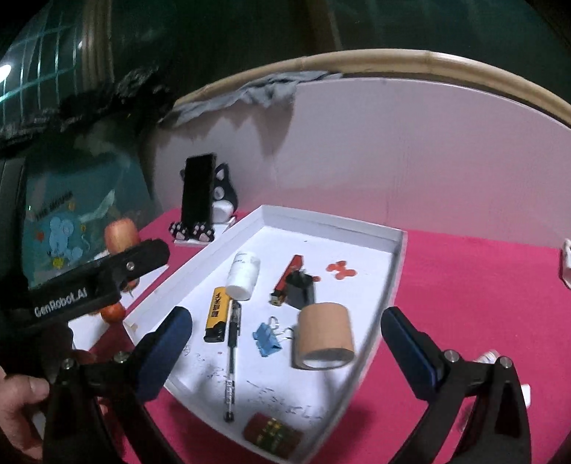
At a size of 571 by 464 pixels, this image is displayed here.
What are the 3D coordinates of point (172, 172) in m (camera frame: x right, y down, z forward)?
(-0.288, -0.154, 0.514)

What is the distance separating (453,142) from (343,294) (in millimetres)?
281

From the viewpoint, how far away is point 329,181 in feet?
1.232

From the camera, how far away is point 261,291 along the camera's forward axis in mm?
285

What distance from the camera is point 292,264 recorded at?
0.970 feet

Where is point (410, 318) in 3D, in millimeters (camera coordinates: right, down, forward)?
(140, 95, 211)

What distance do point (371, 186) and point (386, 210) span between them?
0.050 m

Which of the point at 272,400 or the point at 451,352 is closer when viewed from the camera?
the point at 451,352

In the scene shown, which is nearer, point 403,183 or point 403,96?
point 403,96

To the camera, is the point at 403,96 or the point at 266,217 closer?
the point at 403,96

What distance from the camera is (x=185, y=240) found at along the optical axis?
402 millimetres

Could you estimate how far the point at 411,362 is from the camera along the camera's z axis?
7.0 cm

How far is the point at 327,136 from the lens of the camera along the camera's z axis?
336 mm

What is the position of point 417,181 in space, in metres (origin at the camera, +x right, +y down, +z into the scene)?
(0.209, -0.083, 0.309)

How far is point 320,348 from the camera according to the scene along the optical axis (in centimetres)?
15.7

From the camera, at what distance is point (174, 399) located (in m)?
0.162

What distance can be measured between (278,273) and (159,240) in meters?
0.194

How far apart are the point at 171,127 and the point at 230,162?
0.187 meters

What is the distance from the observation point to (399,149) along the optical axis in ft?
0.979

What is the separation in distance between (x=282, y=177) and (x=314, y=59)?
0.227 metres

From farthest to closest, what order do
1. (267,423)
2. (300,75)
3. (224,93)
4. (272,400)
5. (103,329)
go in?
(224,93) → (300,75) → (103,329) → (272,400) → (267,423)

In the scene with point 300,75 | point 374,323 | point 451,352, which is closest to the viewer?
point 451,352

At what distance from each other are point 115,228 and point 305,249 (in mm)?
380
